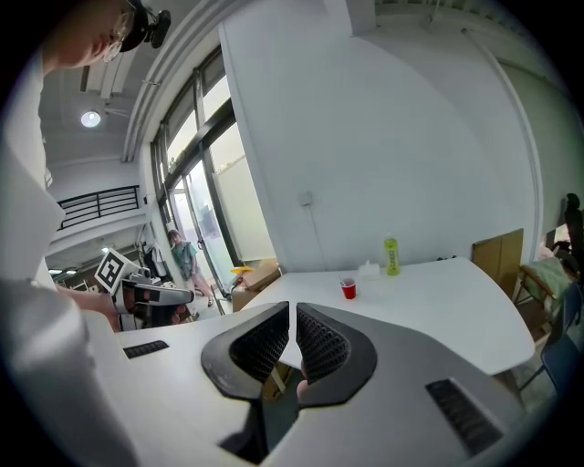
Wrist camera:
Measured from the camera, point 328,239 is 35.2 inches away.
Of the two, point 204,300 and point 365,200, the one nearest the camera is point 365,200.
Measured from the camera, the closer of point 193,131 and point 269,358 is point 269,358.
